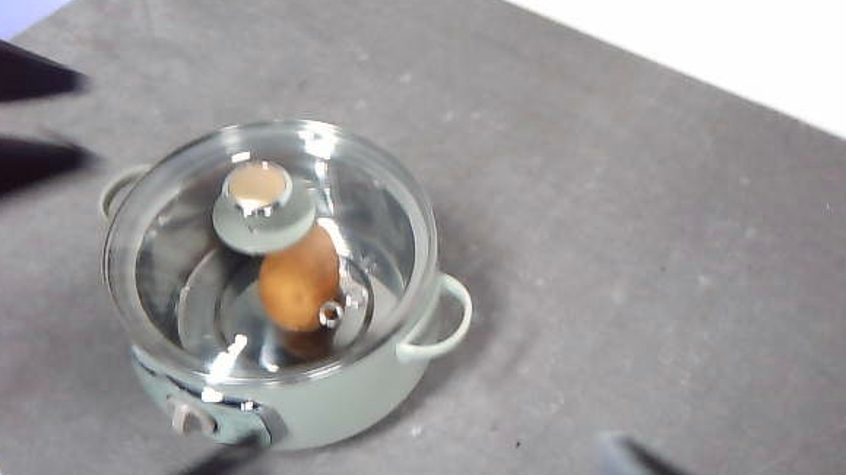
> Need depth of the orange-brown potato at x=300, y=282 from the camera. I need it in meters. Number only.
0.50
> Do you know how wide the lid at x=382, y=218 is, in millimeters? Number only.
235
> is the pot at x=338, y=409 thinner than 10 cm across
no
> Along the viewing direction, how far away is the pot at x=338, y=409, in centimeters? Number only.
47
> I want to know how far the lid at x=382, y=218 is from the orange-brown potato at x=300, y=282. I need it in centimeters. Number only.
9
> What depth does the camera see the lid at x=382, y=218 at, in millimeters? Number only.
541
